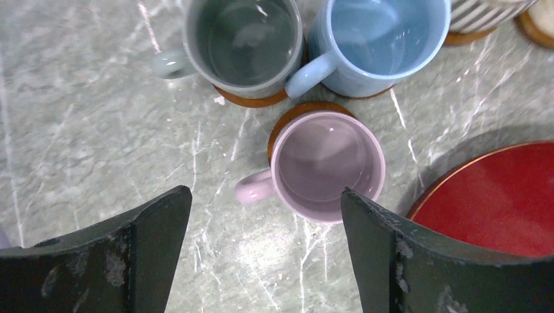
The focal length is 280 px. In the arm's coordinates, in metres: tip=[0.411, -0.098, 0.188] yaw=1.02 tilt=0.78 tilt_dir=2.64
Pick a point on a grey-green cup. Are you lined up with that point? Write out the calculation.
Grey-green cup: at (243, 38)
Where the gripper would land if it went straight down: (273, 170)
Error right in the image ≈ -0.038 m
Error up in the image ≈ 0.127 m
Image right, in the arm's axes = (cos(yaw), sin(yaw)) = (cos(1.02), sin(1.02)) = (0.523, 0.852)
Image up, in the arm's axes = (-sin(yaw), cos(yaw)) = (-0.852, 0.523)
Move = error right × image right + error up × image up = -0.038 × (0.523, 0.852) + 0.127 × (-0.852, 0.523) = (-0.128, 0.034) m
Goal = tip + move = (0.411, -0.098) + (-0.128, 0.034) = (0.283, -0.064) m
Length of the move = √((-0.128)² + 0.034²) = 0.132 m
Lined up (within 0.02 m)? 0.132 ≥ 0.02, so no
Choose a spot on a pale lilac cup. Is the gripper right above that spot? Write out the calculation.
Pale lilac cup: at (328, 159)
Where the gripper would land if it went straight down: (273, 170)
Error right in the image ≈ 0.054 m
Error up in the image ≈ -0.001 m
Image right, in the arm's axes = (cos(yaw), sin(yaw)) = (cos(1.02), sin(1.02)) = (0.523, 0.852)
Image up, in the arm's axes = (-sin(yaw), cos(yaw)) = (-0.852, 0.523)
Move = error right × image right + error up × image up = 0.054 × (0.523, 0.852) + (-0.001) × (-0.852, 0.523) = (0.029, 0.045) m
Goal = tip + move = (0.411, -0.098) + (0.029, 0.045) = (0.440, -0.053) m
Length of the move = √(0.029² + 0.045²) = 0.054 m
Lined up (within 0.02 m)? 0.054 ≥ 0.02, so no
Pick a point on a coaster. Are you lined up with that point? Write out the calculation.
Coaster: at (528, 29)
Where the gripper would land if it went straight down: (273, 170)
Error right in the image ≈ 0.248 m
Error up in the image ≈ 0.133 m
Image right, in the arm's axes = (cos(yaw), sin(yaw)) = (cos(1.02), sin(1.02)) = (0.523, 0.852)
Image up, in the arm's axes = (-sin(yaw), cos(yaw)) = (-0.852, 0.523)
Move = error right × image right + error up × image up = 0.248 × (0.523, 0.852) + 0.133 × (-0.852, 0.523) = (0.016, 0.281) m
Goal = tip + move = (0.411, -0.098) + (0.016, 0.281) = (0.427, 0.183) m
Length of the move = √(0.016² + 0.281²) = 0.281 m
Lined up (within 0.02 m)? 0.281 ≥ 0.02, so no
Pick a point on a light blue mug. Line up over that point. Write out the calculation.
Light blue mug: at (375, 38)
Where the gripper would land if it went straight down: (273, 170)
Error right in the image ≈ 0.099 m
Error up in the image ≈ 0.125 m
Image right, in the arm's axes = (cos(yaw), sin(yaw)) = (cos(1.02), sin(1.02)) = (0.523, 0.852)
Image up, in the arm's axes = (-sin(yaw), cos(yaw)) = (-0.852, 0.523)
Move = error right × image right + error up × image up = 0.099 × (0.523, 0.852) + 0.125 × (-0.852, 0.523) = (-0.055, 0.150) m
Goal = tip + move = (0.411, -0.098) + (-0.055, 0.150) = (0.356, 0.052) m
Length of the move = √((-0.055)² + 0.150²) = 0.160 m
Already lined up (within 0.02 m)? 0.160 ≥ 0.02, so no
